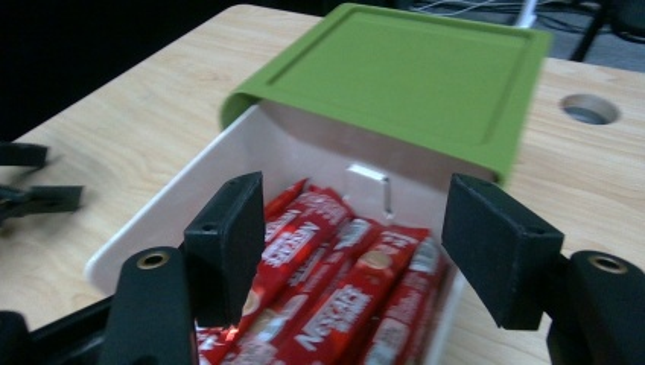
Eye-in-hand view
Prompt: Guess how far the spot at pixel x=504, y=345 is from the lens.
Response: 0.201 metres

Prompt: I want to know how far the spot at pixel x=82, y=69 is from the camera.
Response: 0.791 metres

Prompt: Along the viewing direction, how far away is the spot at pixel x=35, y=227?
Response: 0.300 metres

